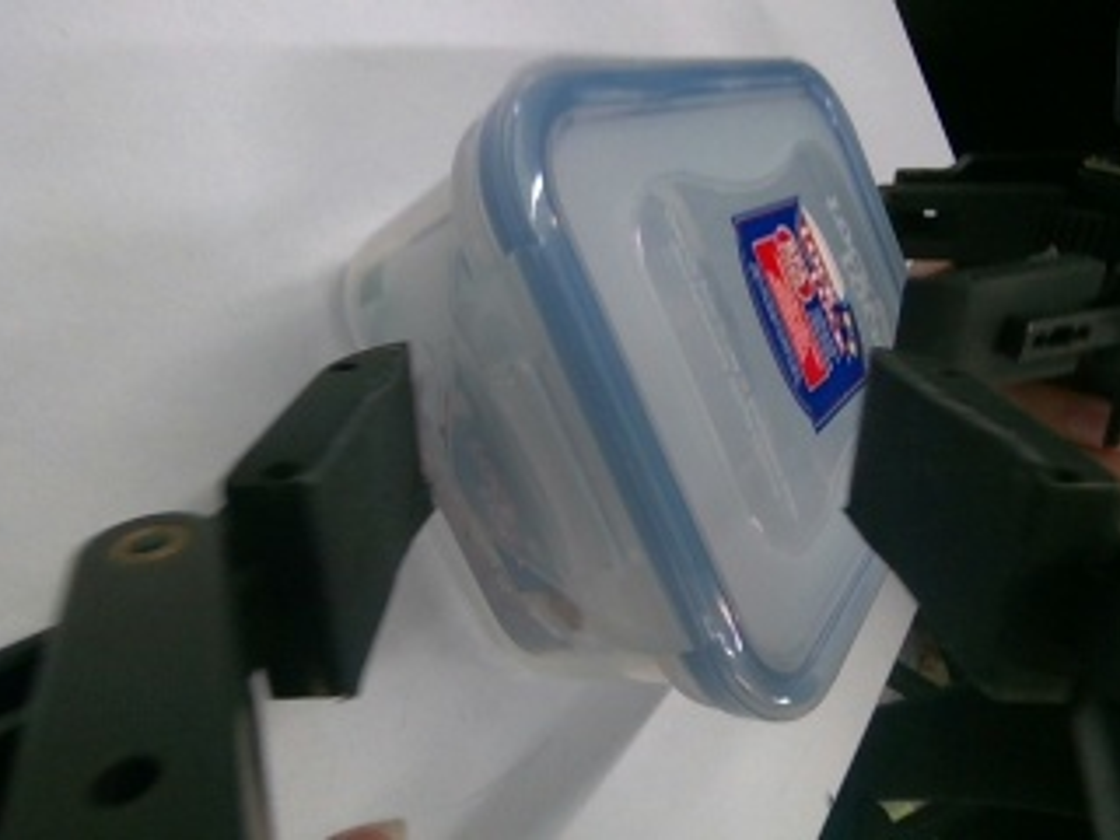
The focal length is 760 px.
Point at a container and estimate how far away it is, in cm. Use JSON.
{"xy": [631, 285], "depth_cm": 9.4}
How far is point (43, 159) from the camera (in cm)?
9.6
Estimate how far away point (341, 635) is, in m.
0.072
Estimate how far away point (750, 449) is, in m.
0.104
